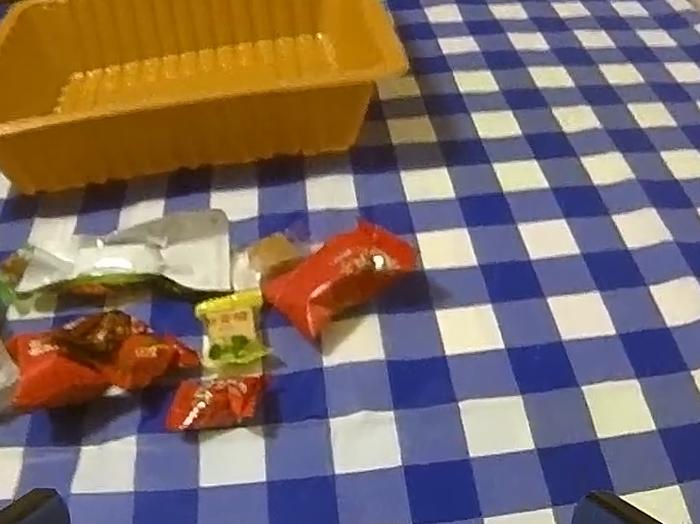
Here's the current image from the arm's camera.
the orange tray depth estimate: 55.4 centimetres
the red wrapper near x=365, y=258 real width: 3.2 centimetres
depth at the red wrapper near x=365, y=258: 34.7 centimetres
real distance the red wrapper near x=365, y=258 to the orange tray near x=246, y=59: 27.6 centimetres
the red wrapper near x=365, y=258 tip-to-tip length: 6.4 centimetres
